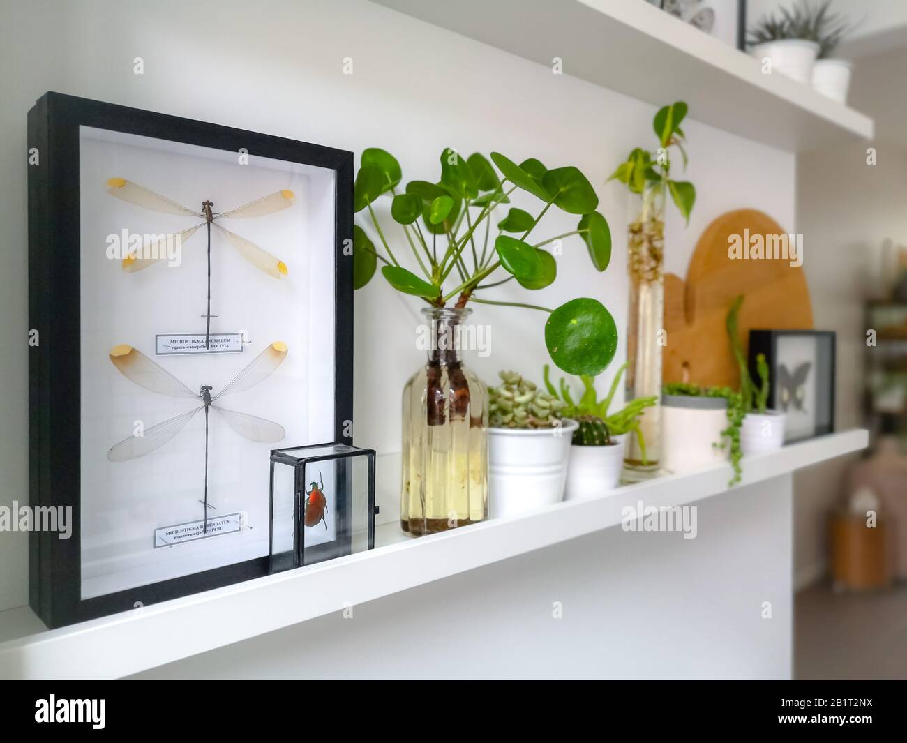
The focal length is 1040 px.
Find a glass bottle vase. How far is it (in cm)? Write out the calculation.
Location: (646, 325)
Edge pixels: (643, 477), (649, 183)
Span in the image = √((649 − 643)² + (477 − 183)²) = 294 px
Physical span ≈ 34.3 cm
Distance from the camera = focal length × physical span / span in the image = 1040 × 34.3 / 294 = 121.3 cm
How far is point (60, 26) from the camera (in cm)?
80.4
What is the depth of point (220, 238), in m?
0.82
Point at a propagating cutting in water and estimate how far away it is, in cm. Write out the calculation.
Location: (483, 255)
Edge pixels: (356, 181), (612, 319)
Span in the image = √((612 − 356)² + (319 − 181)²) = 291 px
Physical span ≈ 25.9 cm
Distance from the camera = focal length × physical span / span in the image = 1040 × 25.9 / 291 = 92.6 cm
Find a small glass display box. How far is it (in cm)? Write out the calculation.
Location: (320, 504)
Edge pixels: (289, 568), (345, 444)
Span in the image = √((345 − 289)² + (568 − 444)²) = 136 px
Physical span ≈ 10.9 cm
Distance from the camera = focal length × physical span / span in the image = 1040 × 10.9 / 136 = 83.4 cm
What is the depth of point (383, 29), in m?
0.98
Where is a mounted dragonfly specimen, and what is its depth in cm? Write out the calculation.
Location: (208, 401)
Edge pixels: (111, 448), (281, 426)
Span in the image = √((281 − 111)² + (448 − 426)²) = 171 px
Physical span ≈ 13.2 cm
Distance from the camera = focal length × physical span / span in the image = 1040 × 13.2 / 171 = 80.3 cm
